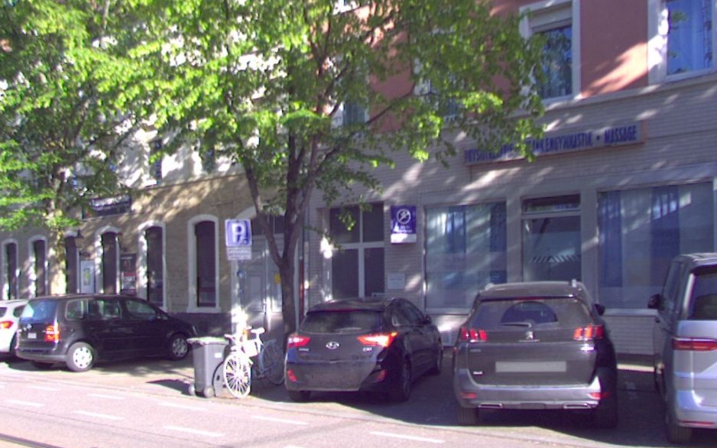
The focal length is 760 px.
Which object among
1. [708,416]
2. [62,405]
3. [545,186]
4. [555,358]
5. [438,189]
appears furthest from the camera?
[438,189]

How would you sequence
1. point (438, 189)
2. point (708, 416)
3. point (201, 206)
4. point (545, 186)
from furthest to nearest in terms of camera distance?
point (201, 206) → point (438, 189) → point (545, 186) → point (708, 416)

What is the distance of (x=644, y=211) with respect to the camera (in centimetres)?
1460

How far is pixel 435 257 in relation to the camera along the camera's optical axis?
17.3 meters

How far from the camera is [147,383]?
13.6m

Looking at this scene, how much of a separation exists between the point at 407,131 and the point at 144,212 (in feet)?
38.2

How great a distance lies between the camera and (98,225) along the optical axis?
25540 millimetres

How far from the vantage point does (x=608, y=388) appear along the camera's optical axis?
8.09 metres

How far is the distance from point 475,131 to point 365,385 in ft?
19.9

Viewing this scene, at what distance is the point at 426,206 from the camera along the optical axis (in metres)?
17.5

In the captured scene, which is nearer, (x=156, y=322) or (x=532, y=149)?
(x=532, y=149)

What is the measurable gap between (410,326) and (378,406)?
5.25ft

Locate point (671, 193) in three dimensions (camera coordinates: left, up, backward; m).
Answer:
(-5.68, 0.50, -14.29)

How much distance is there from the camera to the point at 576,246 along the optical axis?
49.9 ft

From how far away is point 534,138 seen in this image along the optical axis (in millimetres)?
15675

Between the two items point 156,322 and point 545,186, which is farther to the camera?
point 156,322

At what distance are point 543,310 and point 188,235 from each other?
546 inches

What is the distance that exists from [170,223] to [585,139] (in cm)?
1300

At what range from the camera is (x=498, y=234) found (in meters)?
16.3

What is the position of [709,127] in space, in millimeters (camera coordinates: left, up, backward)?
(-6106, 1608, -13811)

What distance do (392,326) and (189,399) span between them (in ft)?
11.0

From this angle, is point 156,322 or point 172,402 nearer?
point 172,402

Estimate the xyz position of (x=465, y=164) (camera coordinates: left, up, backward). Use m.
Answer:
(-2.30, 1.22, -16.74)
